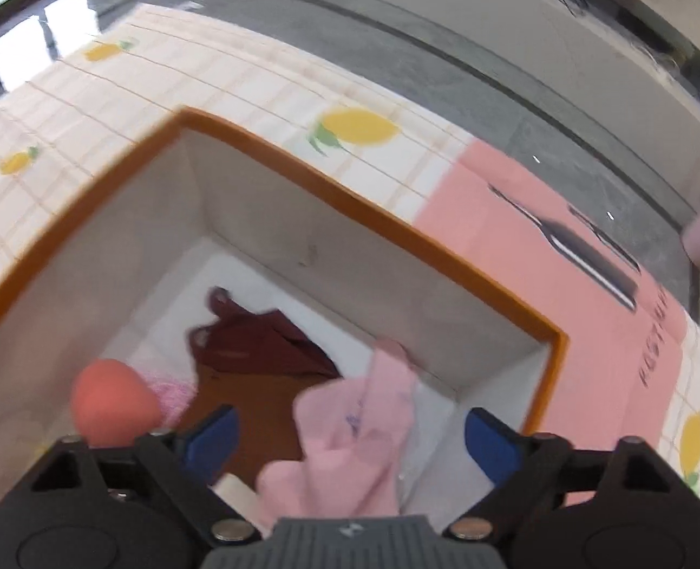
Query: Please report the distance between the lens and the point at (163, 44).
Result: Somewhere near 354 mm.
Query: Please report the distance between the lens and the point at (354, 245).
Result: Somewhere near 181 mm.
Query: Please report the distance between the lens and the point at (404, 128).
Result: Somewhere near 333 mm.
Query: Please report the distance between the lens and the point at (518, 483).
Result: Somewhere near 65 mm.
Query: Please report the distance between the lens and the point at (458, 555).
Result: Somewhere near 47 mm.
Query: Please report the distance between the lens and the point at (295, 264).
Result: Somewhere near 225 mm.
